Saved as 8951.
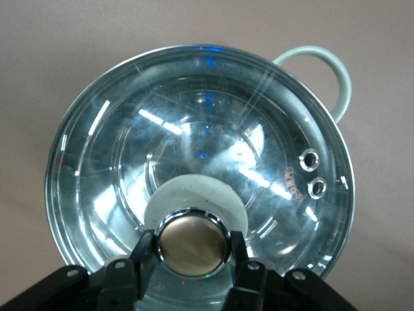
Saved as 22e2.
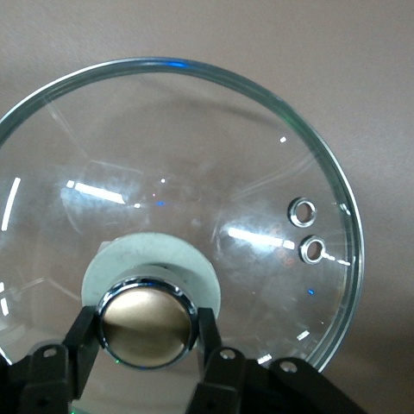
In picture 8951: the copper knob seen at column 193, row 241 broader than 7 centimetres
no

